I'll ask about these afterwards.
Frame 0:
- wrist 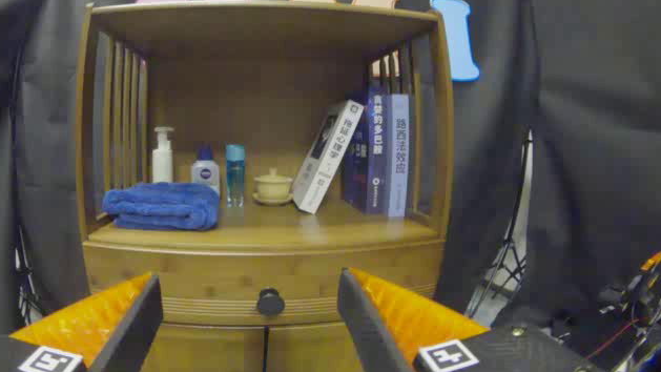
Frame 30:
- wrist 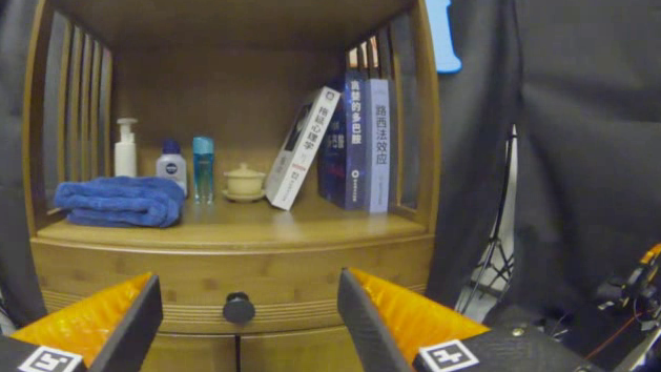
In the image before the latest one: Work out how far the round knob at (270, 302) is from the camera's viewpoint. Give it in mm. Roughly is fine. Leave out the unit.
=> 433
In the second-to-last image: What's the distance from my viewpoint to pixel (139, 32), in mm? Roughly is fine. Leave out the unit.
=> 471
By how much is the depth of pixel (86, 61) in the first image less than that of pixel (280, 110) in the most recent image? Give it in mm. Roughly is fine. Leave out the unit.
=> 374
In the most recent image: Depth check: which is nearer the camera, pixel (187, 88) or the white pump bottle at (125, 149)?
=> white pump bottle at (125, 149)
